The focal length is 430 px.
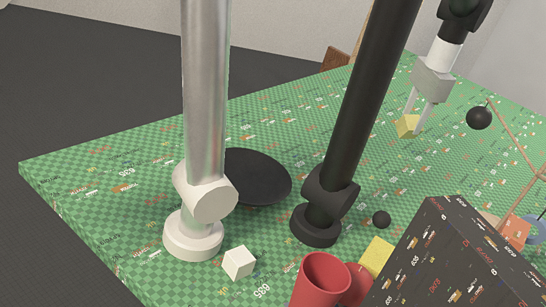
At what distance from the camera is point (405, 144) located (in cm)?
130.7

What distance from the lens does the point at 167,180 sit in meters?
0.877

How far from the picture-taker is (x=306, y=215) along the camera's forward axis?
2.752 ft

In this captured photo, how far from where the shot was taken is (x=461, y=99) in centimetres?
178.3

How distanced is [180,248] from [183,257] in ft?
0.064

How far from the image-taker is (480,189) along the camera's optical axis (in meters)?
1.204

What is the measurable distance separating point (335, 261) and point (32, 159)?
23.33 inches

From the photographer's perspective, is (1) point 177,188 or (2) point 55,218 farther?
(2) point 55,218

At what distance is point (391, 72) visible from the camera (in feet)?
2.014

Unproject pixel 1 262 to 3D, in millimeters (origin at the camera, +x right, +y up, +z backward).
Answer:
(-896, -361, -1435)

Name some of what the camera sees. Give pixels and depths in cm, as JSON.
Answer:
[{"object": "block", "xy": [407, 126], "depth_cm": 107.2}, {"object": "ball", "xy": [381, 219], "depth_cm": 91.3}, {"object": "bowl", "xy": [256, 177], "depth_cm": 96.0}, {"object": "cube", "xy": [238, 262], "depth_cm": 70.3}]

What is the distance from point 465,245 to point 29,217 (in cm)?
160.7

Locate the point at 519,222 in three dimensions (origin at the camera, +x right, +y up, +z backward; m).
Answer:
(0.439, -0.123, -0.774)

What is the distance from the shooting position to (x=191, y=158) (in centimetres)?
62.7

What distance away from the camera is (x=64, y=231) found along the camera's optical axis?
160.5 cm

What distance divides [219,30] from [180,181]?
270mm

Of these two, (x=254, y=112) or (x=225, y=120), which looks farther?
(x=254, y=112)

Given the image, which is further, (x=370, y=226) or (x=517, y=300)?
(x=370, y=226)
